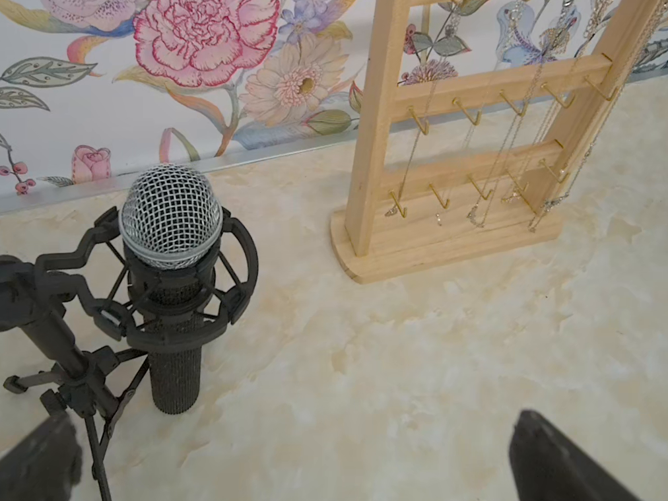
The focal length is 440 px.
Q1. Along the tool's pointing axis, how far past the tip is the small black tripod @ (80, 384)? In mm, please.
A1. That'd be 144 mm.

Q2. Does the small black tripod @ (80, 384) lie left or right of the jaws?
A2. Left for the small black tripod @ (80, 384).

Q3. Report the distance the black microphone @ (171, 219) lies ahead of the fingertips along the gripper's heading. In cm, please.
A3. 12 cm.

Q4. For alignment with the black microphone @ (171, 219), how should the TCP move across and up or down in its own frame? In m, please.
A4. Aligning the claw with the black microphone @ (171, 219) in the gripper's own frame takes 0.06 m left and 0.02 m down.

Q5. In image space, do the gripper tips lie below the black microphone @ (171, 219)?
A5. Yes.

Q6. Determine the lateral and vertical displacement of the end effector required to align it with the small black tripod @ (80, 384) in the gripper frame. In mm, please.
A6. The gripper should go 142 mm left and 153 mm down.

